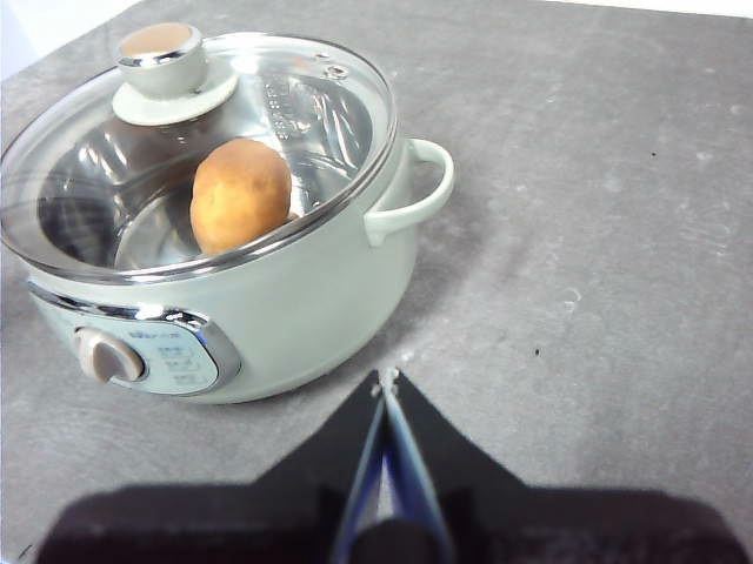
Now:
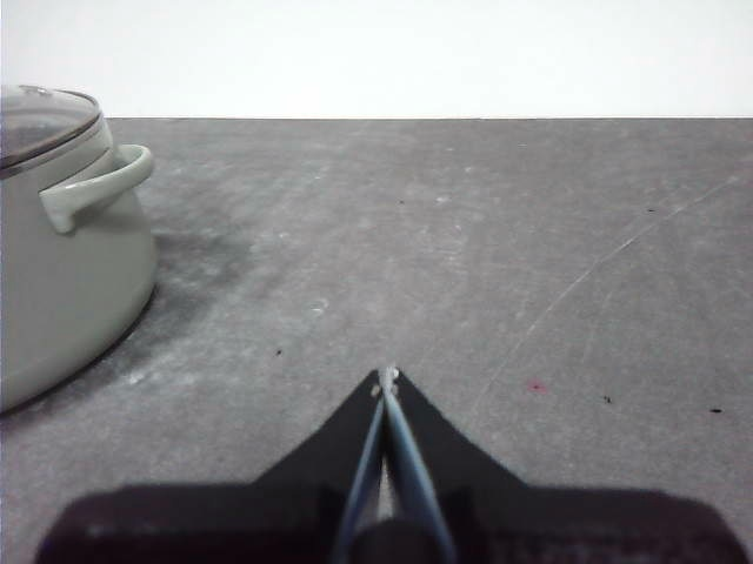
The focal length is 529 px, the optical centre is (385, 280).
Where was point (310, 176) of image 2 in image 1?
[540, 99]
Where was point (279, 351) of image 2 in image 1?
[537, 351]
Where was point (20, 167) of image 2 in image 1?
[350, 198]
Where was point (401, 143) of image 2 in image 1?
[647, 53]
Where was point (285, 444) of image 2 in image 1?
[558, 465]
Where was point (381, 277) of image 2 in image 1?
[638, 270]
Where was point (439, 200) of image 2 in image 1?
[700, 157]
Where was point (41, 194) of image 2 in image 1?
[365, 216]
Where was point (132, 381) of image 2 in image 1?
[404, 358]
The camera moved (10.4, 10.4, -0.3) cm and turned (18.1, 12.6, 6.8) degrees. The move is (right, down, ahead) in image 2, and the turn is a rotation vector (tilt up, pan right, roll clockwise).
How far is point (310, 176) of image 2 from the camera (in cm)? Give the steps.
In image 1: (540, 99)
Lens distortion: small
With the camera's turn undone = (540, 99) rotated by (-18.1, -12.6, -6.8) degrees = (403, 267)
Parallax in x = 403 - 310 = 93 px
Pixels from centre = 403 - 385 = 18 px
Depth = (focal length * move right - pixels from centre * move ahead) / parallax = (529 * 10.4 - 18 * (-0.3)) / 93 = (5501.6 - (-5.4)) / 93 = 5507 / 93 = 59.2 cm
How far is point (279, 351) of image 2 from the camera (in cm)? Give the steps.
In image 1: (537, 351)
Lens distortion: small
With the camera's turn undone = (537, 351) rotated by (-18.1, -12.6, -6.8) degrees = (442, 515)
Parallax in y = 515 - 351 = 164 px
Pixels from centre = 515 - 280 = 235 px
Depth = (focal length * move down - pixels from centre * move ahead) / parallax = (529 * 10.4 - 235 * (-0.3)) / 164 = (5501.6 - (-70.5)) / 164 = 5572.1 / 164 = 34.0 cm
